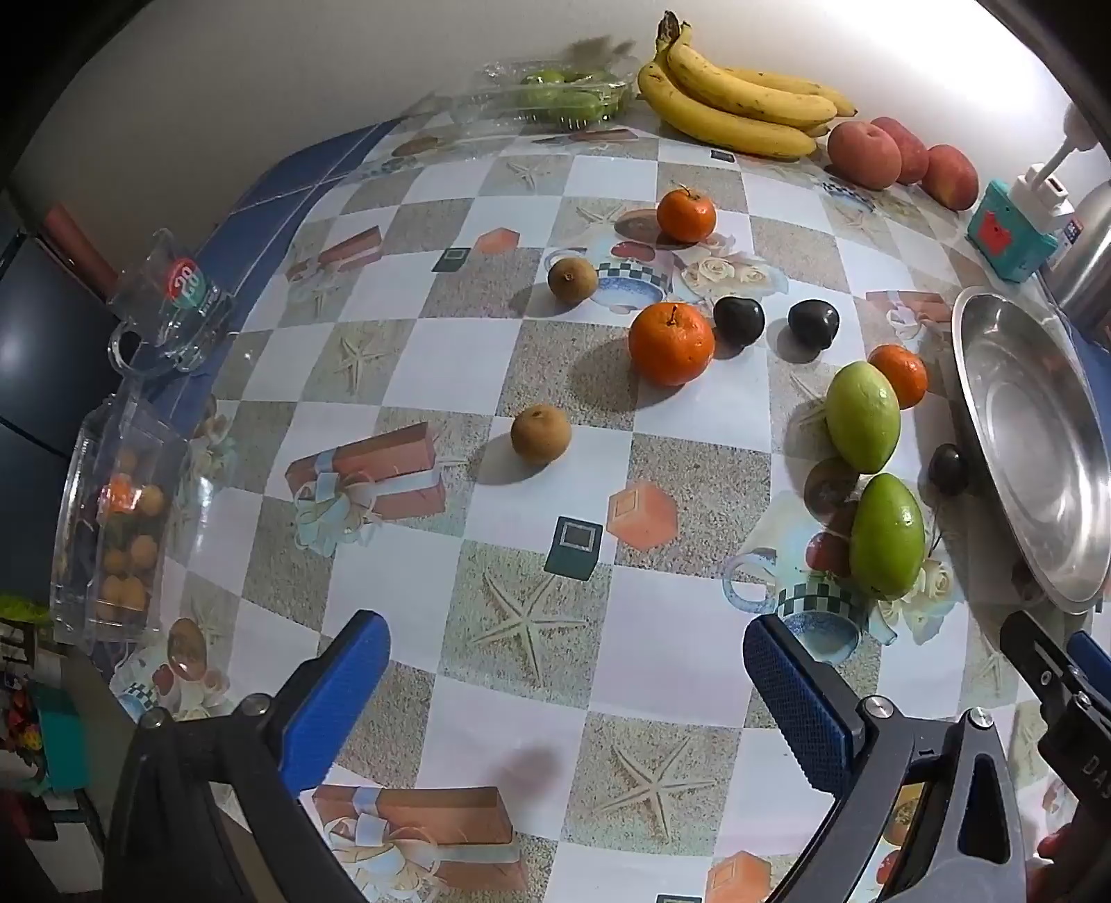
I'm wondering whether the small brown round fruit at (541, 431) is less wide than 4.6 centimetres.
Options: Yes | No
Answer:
Yes
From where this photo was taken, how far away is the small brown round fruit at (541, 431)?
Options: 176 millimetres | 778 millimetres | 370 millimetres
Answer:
176 millimetres
